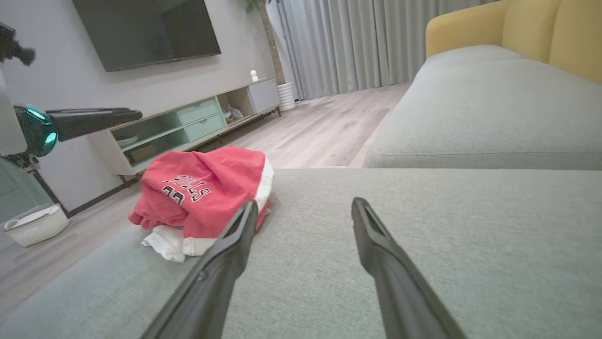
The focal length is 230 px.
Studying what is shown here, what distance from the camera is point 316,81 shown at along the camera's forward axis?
3712mm

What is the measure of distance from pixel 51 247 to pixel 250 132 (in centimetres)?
193.7

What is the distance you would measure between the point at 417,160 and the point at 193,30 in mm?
2712

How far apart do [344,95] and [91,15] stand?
2773 millimetres

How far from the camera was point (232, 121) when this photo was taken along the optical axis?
2624mm

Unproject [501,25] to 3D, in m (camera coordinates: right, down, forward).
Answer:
(1.643, -1.343, 1.815)

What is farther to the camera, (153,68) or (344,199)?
(153,68)

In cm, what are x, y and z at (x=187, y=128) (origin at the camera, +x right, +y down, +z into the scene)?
(-100.8, -53.4, 205.3)

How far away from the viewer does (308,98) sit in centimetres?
390.8

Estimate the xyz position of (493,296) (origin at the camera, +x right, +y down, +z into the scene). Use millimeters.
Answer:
(128, 72, 151)

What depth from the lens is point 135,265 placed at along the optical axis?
11.89 inches

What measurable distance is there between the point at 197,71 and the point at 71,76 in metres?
1.10

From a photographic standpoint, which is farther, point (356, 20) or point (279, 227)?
point (356, 20)

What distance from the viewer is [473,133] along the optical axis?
1.488ft

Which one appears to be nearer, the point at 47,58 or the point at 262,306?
the point at 262,306

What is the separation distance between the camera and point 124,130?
5.941ft

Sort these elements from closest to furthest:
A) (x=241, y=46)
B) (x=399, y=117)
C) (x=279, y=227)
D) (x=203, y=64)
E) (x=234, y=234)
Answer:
(x=234, y=234)
(x=279, y=227)
(x=399, y=117)
(x=203, y=64)
(x=241, y=46)

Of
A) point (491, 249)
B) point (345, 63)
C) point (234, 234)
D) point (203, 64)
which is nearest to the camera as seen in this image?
point (234, 234)

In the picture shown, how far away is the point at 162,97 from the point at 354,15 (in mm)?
2618

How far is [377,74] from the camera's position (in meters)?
3.26

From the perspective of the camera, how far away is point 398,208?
259 mm

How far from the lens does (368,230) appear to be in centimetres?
8.5

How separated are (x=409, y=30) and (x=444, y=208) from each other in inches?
137.61
